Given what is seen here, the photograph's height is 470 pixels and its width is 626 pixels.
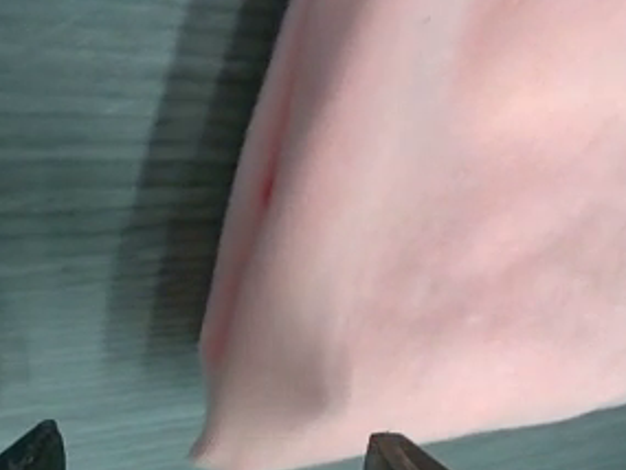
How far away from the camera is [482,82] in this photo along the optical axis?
0.16m

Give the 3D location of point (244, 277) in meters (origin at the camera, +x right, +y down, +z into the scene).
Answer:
(-0.012, 0.008, 0.152)

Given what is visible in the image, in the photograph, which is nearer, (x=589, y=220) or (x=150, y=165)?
(x=150, y=165)

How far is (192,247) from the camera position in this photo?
161 mm

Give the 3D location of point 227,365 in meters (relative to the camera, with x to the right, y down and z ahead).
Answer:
(-0.016, 0.024, 0.154)

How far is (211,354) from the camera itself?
0.16 meters

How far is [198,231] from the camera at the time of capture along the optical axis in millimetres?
161

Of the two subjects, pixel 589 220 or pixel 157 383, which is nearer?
pixel 157 383

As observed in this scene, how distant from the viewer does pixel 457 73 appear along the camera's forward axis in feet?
0.51

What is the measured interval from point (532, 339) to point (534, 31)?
0.07 m

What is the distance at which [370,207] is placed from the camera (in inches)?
5.99

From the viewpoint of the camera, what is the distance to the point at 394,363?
16.8 cm

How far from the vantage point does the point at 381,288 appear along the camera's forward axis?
161mm

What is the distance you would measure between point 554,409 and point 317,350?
82 millimetres

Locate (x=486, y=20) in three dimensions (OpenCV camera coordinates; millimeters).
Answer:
(29, -36, 153)

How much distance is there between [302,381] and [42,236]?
2.09 inches

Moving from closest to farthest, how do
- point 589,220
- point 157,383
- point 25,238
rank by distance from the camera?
point 25,238 < point 157,383 < point 589,220

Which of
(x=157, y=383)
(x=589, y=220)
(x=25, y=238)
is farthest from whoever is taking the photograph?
(x=589, y=220)

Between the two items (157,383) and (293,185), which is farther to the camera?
(157,383)

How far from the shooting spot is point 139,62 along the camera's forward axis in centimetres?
14.0

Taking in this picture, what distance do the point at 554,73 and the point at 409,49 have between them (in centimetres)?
4.0

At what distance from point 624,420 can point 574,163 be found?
0.14m
